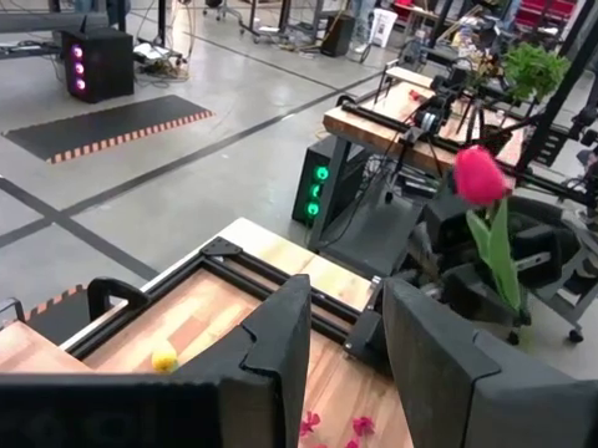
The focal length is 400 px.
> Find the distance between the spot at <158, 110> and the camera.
343.9 centimeters.
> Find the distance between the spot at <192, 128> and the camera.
327.8 centimeters.
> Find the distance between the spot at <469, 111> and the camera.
171.0 centimeters.
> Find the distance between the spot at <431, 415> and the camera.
7.3 centimeters.
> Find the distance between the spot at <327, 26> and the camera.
566.1 centimeters.
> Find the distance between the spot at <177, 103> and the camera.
361.2 centimeters.
